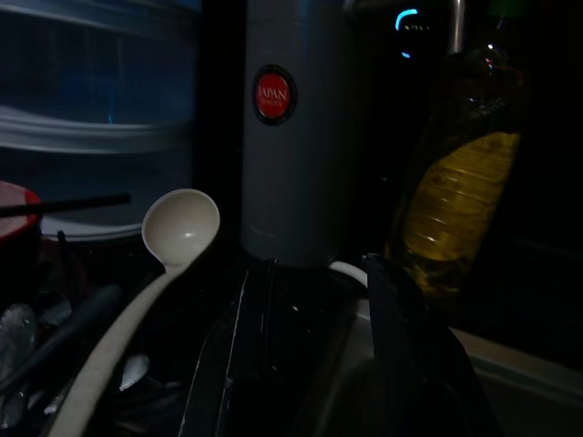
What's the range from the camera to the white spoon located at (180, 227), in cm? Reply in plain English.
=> From the lens, the white spoon located at (180, 227) is about 34.5 cm away.
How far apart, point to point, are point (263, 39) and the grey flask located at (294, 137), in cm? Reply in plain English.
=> The grey flask located at (294, 137) lies at a distance from point (263, 39) of about 8.2 cm.
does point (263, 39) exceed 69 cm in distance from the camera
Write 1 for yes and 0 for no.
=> 0
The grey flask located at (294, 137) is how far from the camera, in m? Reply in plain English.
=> The distance between the lens and the grey flask located at (294, 137) is 0.305 m.
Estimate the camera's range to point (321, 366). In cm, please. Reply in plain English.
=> The range from the camera to point (321, 366) is 25.9 cm.
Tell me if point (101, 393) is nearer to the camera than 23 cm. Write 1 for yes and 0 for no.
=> 1
